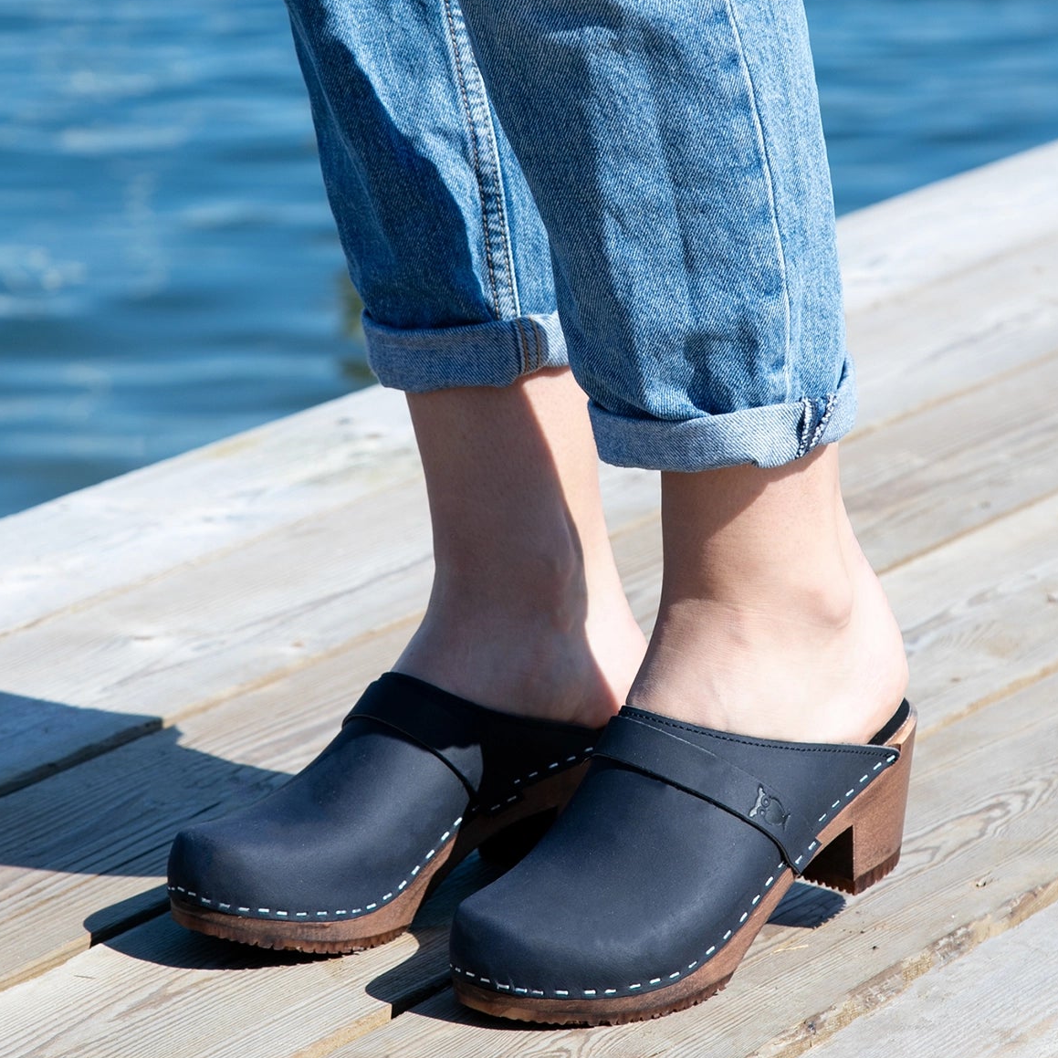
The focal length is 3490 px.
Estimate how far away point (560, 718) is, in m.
1.706
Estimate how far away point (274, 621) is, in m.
2.026
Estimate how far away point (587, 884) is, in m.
1.570
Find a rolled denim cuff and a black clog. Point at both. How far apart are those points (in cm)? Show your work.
Rolled denim cuff: pixel (726, 434), depth ≈ 152.8 cm
Black clog: pixel (675, 866), depth ≈ 156.8 cm
Gap across the image ≈ 19.7 cm
Depth gap = 156.8 − 152.8 = 4.0 cm
Total distance = √(gap across the image² + depth gap²) = √(19.7² + 4.0²) = 20.1 cm
